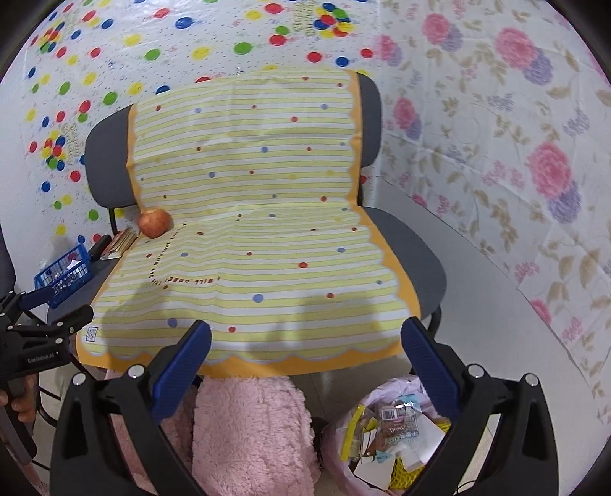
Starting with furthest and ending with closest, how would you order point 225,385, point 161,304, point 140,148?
point 140,148, point 161,304, point 225,385

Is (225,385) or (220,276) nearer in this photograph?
(225,385)

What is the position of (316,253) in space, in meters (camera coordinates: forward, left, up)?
(0.410, -0.020, 0.008)

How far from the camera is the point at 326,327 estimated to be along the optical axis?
288 millimetres

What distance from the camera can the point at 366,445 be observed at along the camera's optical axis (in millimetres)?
319

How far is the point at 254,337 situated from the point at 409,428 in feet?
1.193

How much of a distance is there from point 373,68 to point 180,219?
30.82 inches

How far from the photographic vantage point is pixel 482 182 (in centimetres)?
42.5

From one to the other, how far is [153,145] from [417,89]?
0.737 m

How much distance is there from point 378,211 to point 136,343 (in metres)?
0.547

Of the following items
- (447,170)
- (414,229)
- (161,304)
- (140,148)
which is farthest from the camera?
(414,229)

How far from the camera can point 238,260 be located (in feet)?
1.273

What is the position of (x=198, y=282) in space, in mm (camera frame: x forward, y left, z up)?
(341, 166, -40)

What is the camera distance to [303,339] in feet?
0.905

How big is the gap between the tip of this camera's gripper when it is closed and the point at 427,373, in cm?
7.2

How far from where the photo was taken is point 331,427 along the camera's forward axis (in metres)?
0.362

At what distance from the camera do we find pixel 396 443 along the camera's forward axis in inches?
12.59

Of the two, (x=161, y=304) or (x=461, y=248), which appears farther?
(x=461, y=248)

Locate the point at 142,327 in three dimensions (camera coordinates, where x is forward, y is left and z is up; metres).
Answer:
(0.269, 0.235, -0.101)

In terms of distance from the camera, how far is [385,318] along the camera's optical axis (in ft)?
0.966

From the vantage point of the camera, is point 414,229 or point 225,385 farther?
point 414,229

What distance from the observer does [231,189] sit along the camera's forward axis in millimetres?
527

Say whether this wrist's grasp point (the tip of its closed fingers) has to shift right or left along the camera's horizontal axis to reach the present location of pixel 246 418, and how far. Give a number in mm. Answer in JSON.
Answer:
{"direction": "left", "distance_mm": 70}

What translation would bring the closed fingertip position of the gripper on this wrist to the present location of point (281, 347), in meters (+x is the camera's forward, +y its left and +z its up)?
(0.142, 0.030, -0.073)

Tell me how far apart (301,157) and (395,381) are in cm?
51.9

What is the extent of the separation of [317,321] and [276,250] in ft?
0.559

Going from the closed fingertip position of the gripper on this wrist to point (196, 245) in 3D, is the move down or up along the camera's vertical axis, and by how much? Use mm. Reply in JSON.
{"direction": "up", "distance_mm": 61}
